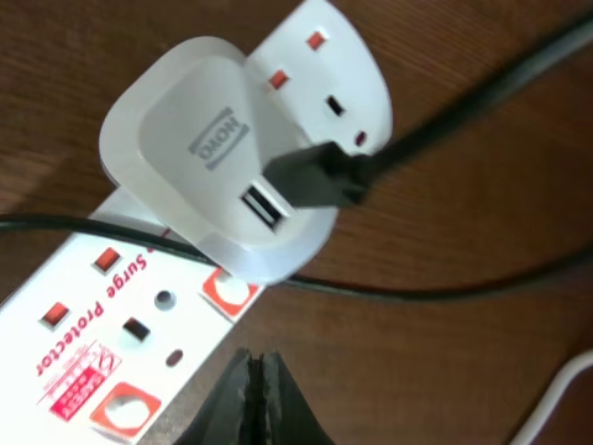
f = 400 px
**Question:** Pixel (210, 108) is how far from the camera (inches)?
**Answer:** 3.9 inches

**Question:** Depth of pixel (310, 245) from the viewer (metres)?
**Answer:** 0.119 metres

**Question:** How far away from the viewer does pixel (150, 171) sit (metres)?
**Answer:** 0.095 metres

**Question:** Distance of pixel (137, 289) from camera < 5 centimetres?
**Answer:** Nope

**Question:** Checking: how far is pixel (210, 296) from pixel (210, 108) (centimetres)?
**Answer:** 6.8 centimetres

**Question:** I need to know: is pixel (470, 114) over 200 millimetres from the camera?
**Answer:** Nope

